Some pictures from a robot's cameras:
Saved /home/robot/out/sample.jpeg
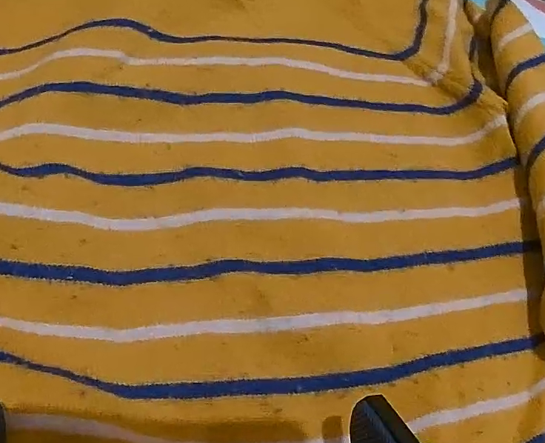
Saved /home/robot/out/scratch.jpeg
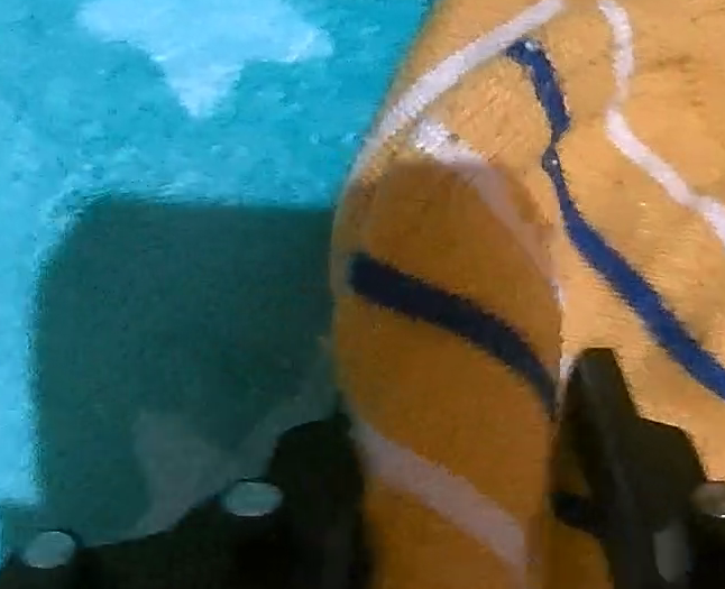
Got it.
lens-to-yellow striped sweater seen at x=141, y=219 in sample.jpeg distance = 157 millimeters
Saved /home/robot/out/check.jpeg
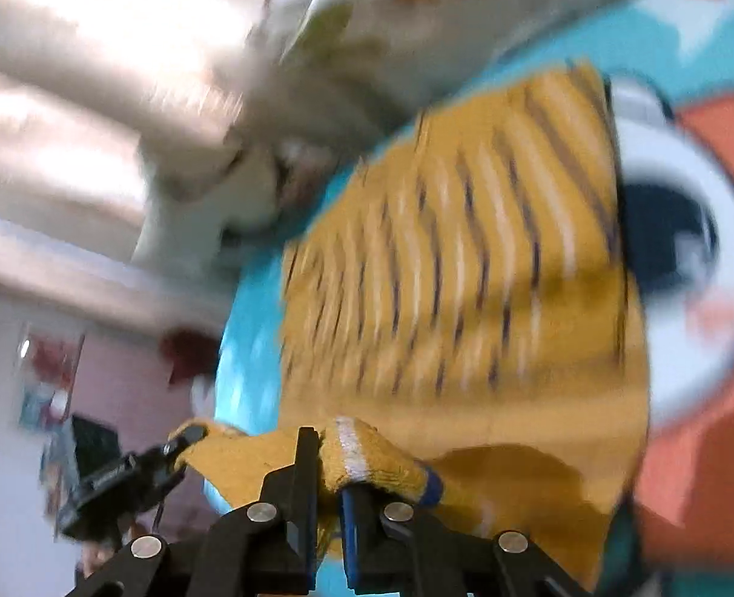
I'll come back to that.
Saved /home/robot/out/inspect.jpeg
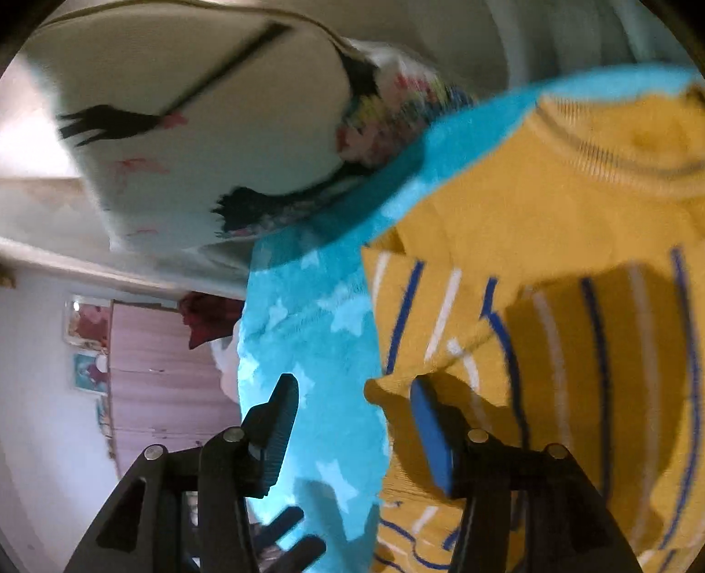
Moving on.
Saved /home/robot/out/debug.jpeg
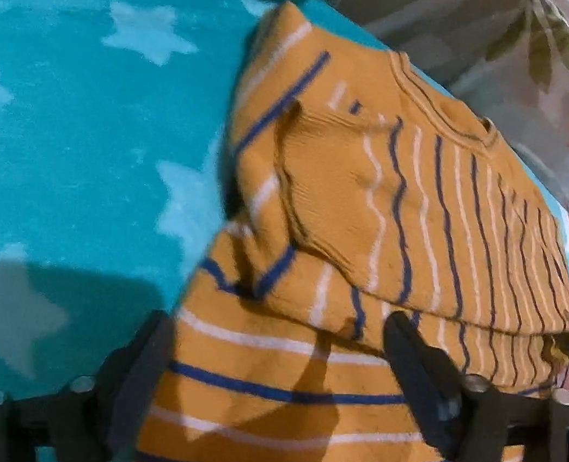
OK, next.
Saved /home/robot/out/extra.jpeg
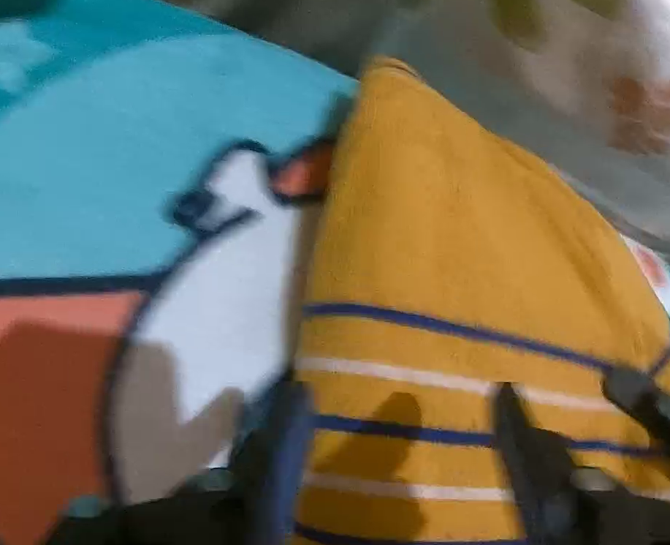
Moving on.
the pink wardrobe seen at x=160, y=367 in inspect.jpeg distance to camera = 1325 millimeters
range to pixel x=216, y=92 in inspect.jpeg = 100 millimeters
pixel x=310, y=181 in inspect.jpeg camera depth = 198 millimeters
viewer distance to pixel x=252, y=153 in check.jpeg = 463 millimeters
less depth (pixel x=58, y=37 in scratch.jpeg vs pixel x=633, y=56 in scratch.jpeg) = pixel x=633, y=56 in scratch.jpeg
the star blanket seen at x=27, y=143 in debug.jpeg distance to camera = 117 millimeters
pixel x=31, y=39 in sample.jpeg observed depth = 191 millimeters
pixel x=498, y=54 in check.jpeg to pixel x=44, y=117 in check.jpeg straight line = 644 millimeters
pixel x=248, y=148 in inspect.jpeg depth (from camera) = 144 millimeters
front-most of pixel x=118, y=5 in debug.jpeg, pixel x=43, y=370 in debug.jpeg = pixel x=43, y=370 in debug.jpeg
